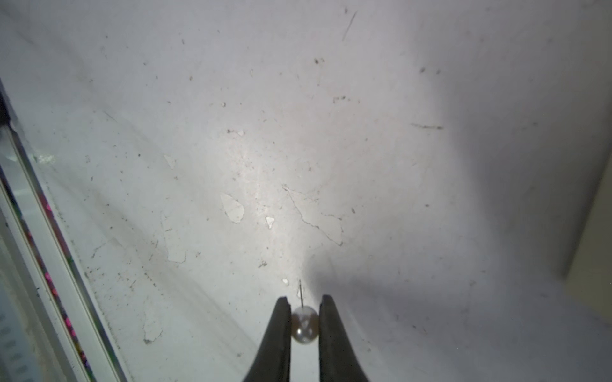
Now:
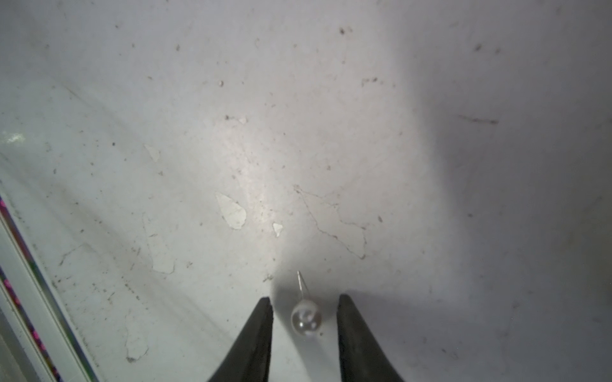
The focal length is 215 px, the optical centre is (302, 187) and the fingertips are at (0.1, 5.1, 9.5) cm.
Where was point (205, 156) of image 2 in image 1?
[211, 162]
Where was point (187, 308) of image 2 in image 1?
[195, 293]
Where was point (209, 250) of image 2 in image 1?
[214, 241]
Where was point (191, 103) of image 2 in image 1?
[201, 121]
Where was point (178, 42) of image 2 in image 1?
[191, 74]
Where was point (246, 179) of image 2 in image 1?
[244, 180]
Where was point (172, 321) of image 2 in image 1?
[183, 305]
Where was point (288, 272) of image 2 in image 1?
[280, 259]
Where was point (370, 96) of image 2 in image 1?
[340, 110]
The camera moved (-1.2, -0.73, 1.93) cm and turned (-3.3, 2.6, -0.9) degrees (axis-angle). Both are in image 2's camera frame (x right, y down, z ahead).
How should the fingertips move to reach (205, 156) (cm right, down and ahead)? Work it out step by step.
Match in image 1: (211, 162)
Lens distortion: small
With the camera's turn undone = (211, 162) rotated by (3.3, -2.6, 0.9) degrees = (199, 147)
Shift in y = 147 - 156 = -9 px, too small to triangulate
Depth by eye ≈ 9.8 cm
Right of the camera = (x - centre x) × depth / focal length = (205 - 302) × 9.8 / 215 = -4.4 cm
Down from the camera = (y - centre y) × depth / focal length = (156 - 187) × 9.8 / 215 = -1.4 cm
Offset = (right, down, depth) - fingertips = (-4.4, -1.4, 9.8) - (0.1, 5.1, 9.5) = (-4.5, -6.5, 0.3) cm
Is that point where the fingertips would close? no
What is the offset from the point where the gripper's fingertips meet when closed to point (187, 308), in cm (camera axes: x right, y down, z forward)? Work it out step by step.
Match in image 1: (195, 293)
Lens distortion: small
With the camera's turn undone = (195, 293) rotated by (3.3, -2.6, 0.9) degrees = (184, 279)
Shift in y = 279 - 308 = -29 px
Pixels from centre = 279 - 187 = 92 px
Depth = (focal length × move down - pixels from centre × move ahead) / shift = (215 × (-0.73) - 92 × 1.93) / (-29) = (-156.95 - 177.56) / (-29) = -334.51 / (-29) = 11.5 cm
Right of the camera ≈ -6.1 cm
Down from the camera ≈ 6.0 cm
Offset = (right, down, depth) - fingertips = (-6.1, 6.0, 11.5) - (0.1, 5.1, 9.5) = (-6.2, 0.9, 2.0) cm
Is that point where the fingertips would close? no
